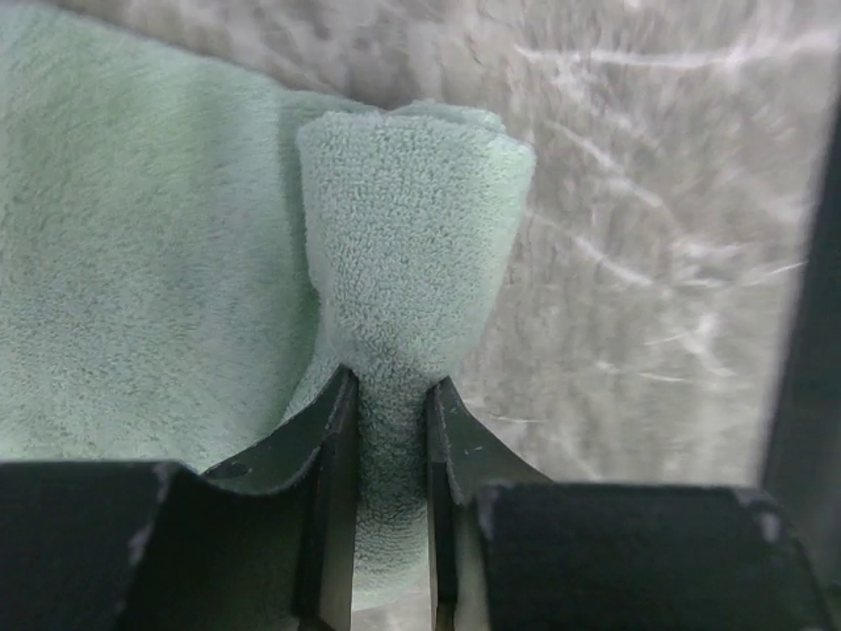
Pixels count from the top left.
(1) What's the camera's distance to the mint green towel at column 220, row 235 in metres? Format: JSON
Solution: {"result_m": 0.147}
(2) Is my end effector aligned on the mint green towel inside 0.03 m? Format: JSON
Solution: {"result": false}
